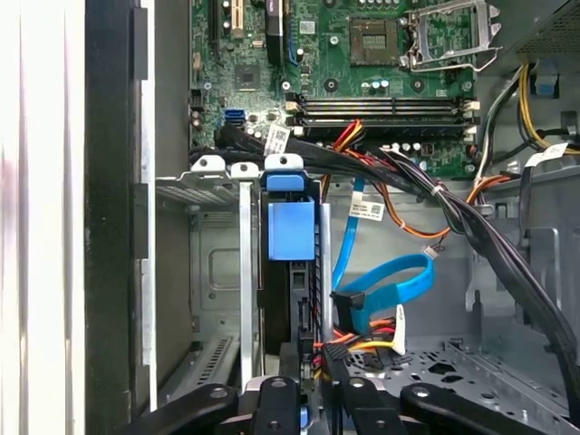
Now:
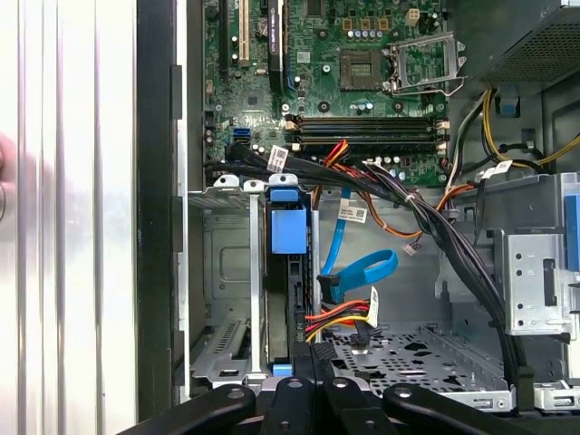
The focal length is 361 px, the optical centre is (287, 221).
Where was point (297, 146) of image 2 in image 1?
[300, 130]
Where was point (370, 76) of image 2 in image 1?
[385, 49]
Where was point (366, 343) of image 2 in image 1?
[383, 365]
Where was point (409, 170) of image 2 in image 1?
[430, 160]
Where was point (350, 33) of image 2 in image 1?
[361, 0]
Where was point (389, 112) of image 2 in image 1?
[407, 92]
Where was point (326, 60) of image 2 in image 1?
[334, 30]
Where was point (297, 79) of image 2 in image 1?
[300, 52]
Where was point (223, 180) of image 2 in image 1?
[204, 163]
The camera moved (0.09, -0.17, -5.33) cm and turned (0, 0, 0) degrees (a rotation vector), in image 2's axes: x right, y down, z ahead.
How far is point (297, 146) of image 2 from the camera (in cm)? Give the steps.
Same point in image 1: (300, 130)
Lens distortion: small
Corrected for the turn = (300, 130) rotated by (0, 0, 0) degrees = (300, 130)
Disparity in y = 130 - 146 = -16 px
Pixels from centre = 130 - 221 = -91 px
Depth = (focal length * move down - pixels from centre * move ahead) / disparity = (361 * (-0.17) - (-91) * (-5.33)) / (-16) = (-61.37 - 485.03) / (-16) = -546.4 / (-16) = 34.1 cm
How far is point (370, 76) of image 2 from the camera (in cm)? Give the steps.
Same point in image 1: (385, 49)
Lens distortion: small
Corrected for the turn = (385, 49) rotated by (0, 0, 0) degrees = (385, 49)
Disparity in y = 49 - 76 = -27 px
Pixels from centre = 49 - 221 = -172 px
Depth = (focal length * move down - pixels from centre * move ahead) / disparity = (361 * (-0.17) - (-172) * (-5.33)) / (-27) = (-61.37 - 916.76) / (-27) = -978.13 / (-27) = 36.2 cm
